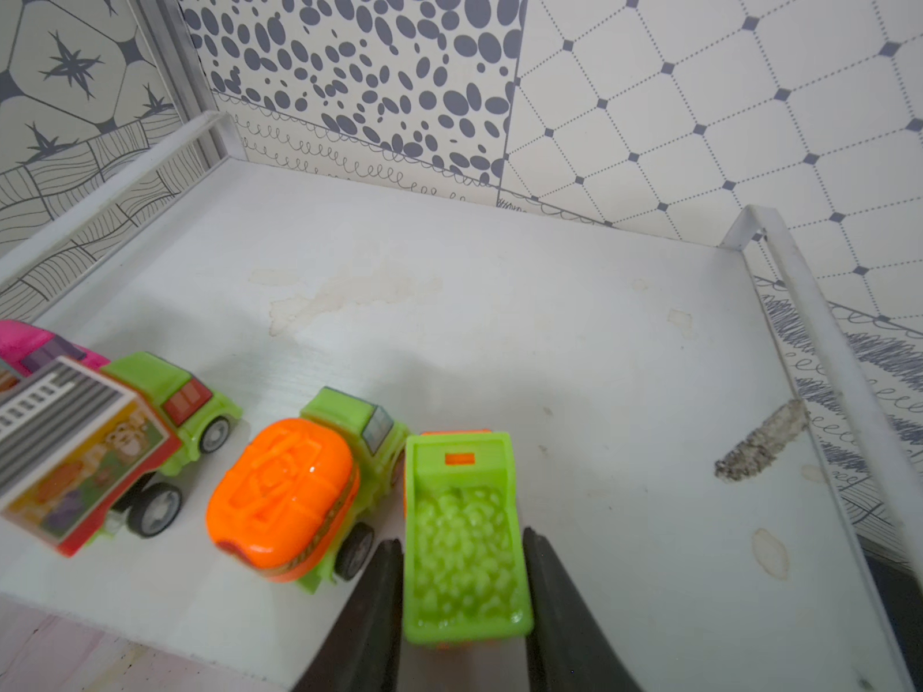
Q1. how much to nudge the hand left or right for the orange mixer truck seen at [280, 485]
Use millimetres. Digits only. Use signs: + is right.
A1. -38

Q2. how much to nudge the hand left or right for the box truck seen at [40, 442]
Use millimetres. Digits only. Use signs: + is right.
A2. -89

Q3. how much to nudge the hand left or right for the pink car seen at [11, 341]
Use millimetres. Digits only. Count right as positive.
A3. -124

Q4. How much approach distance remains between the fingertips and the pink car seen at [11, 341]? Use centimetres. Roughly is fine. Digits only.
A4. 3

